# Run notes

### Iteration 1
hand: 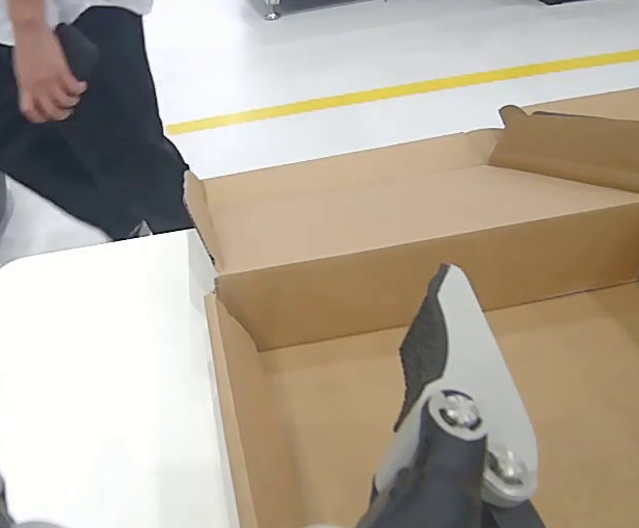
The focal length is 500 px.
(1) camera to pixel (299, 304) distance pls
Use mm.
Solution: 357
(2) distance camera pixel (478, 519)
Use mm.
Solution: 78
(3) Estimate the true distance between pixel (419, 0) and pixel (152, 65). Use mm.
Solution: 1498
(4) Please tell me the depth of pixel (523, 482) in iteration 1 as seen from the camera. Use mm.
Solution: 90

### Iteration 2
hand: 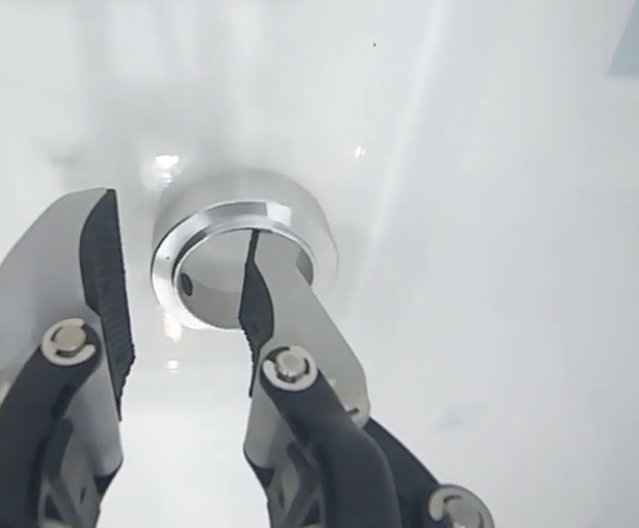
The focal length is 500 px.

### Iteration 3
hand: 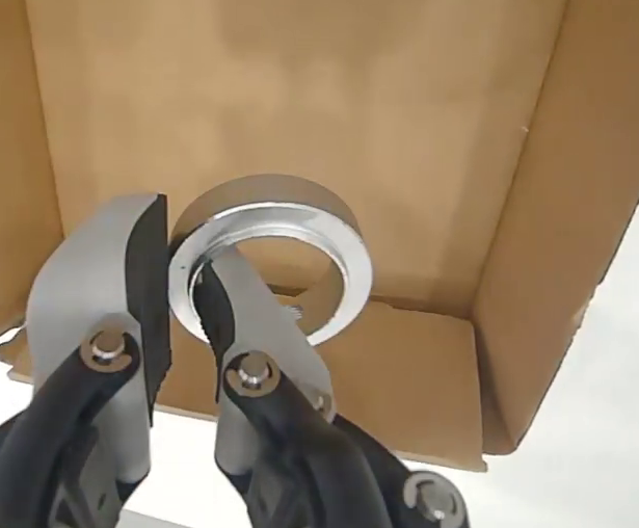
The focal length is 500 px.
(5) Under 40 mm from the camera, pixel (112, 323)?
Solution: no
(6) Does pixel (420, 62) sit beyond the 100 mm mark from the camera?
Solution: yes
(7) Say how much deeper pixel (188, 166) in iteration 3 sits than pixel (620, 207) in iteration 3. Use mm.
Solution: 55
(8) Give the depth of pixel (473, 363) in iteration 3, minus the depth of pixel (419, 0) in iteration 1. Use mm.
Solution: -2649
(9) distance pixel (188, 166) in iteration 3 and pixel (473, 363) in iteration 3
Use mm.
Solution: 141
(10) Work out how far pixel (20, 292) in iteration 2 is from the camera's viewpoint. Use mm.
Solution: 88
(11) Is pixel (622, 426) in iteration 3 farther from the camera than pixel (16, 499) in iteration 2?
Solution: yes
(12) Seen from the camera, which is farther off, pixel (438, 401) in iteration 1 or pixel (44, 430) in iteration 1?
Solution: pixel (44, 430) in iteration 1
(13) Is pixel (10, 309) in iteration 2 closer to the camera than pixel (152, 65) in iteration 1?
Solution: yes
